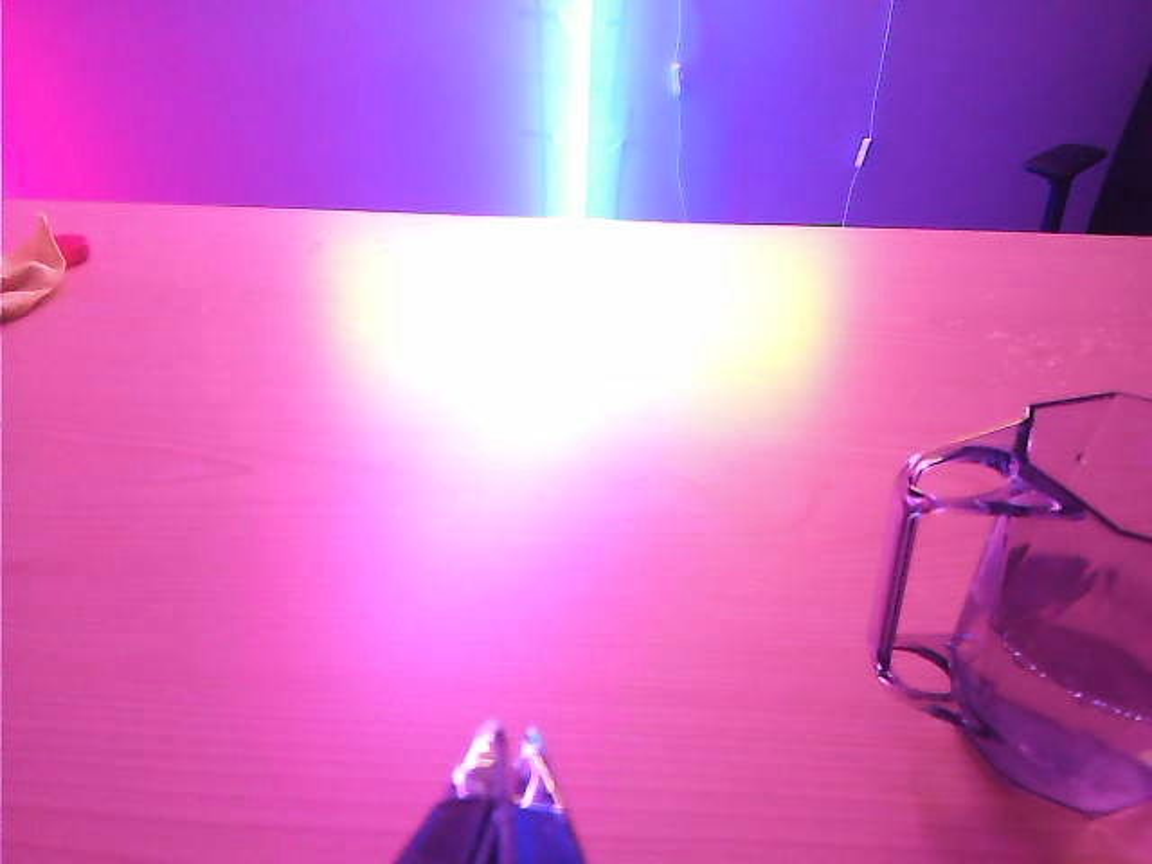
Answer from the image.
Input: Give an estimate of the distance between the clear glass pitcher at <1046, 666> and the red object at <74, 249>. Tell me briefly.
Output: About 62.9 centimeters.
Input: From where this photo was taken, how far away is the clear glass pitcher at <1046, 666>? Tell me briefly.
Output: Roughly 22.0 centimeters.
